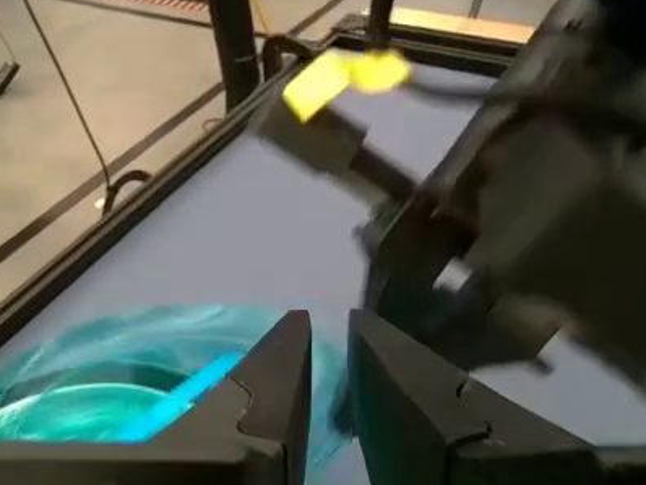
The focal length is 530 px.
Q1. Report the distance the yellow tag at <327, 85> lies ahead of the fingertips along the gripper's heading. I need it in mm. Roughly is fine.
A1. 84 mm

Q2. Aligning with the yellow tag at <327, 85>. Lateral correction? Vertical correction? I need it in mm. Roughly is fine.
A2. 5 mm to the right, then 47 mm up

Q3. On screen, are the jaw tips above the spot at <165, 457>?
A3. yes

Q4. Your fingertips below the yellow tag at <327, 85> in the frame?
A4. yes

